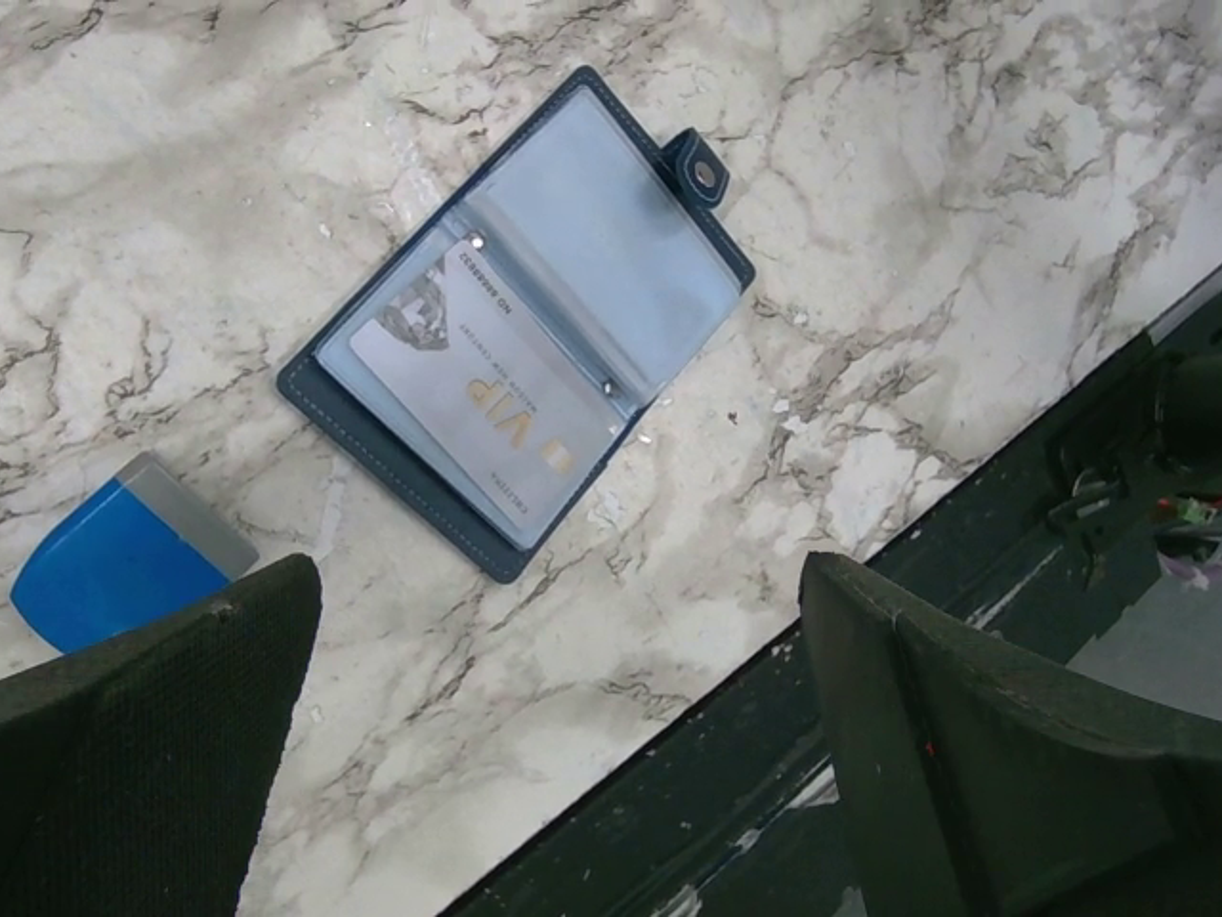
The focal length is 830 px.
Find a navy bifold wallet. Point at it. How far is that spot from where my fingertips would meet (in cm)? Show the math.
Where the fingertips would meet: pixel (559, 572), depth ≈ 14.9 cm
Navy bifold wallet: pixel (482, 373), depth ≈ 27.4 cm
Ahead = object depth − fingertip depth = 27.4 − 14.9 = 12.5 cm
Right of the fingertips ≈ -3.2 cm
Down from the fingertips ≈ -5.0 cm
Distance = √(ahead² + right² + down²) = √(12.5² + (-3.2)² + (-5.0)²) = 13.8 cm
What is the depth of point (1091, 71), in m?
0.427
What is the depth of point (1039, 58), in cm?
40.8
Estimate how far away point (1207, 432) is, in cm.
42.1
